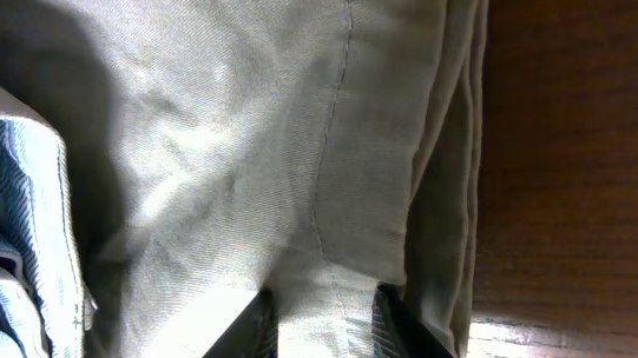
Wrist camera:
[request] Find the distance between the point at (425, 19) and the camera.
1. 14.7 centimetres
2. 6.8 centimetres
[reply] 2
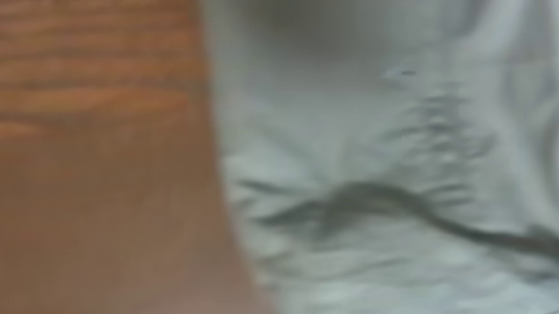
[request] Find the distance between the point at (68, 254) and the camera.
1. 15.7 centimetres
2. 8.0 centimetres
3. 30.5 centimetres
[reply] 3
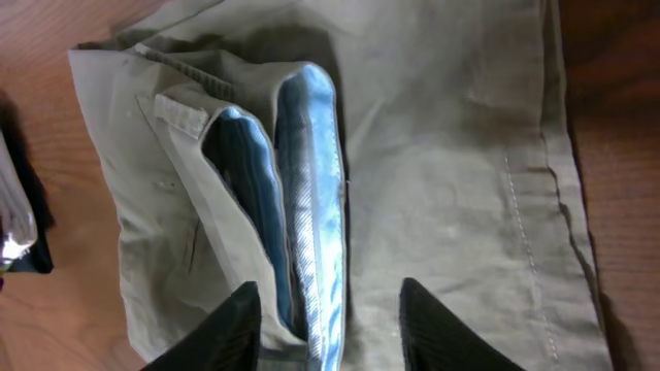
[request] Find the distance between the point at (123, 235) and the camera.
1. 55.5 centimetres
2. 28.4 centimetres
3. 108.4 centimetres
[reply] 2
